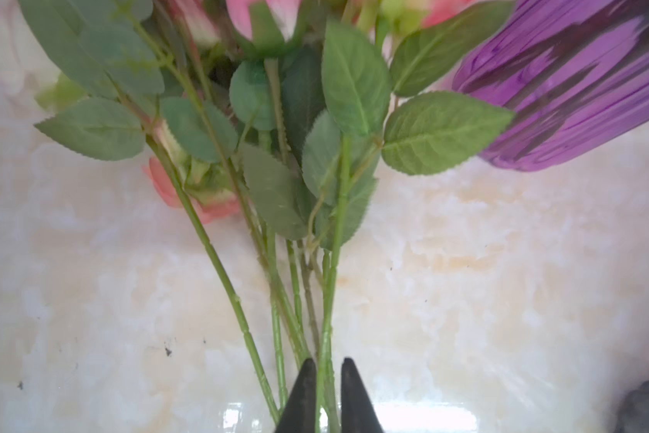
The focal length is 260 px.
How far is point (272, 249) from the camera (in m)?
0.162
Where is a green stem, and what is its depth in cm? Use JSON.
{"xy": [160, 152], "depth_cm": 14.7}
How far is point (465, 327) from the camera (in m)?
0.200
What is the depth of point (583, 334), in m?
0.206
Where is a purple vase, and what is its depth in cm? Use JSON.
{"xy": [592, 62], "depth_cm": 12.0}
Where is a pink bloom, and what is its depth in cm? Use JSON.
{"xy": [222, 208], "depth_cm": 17.1}
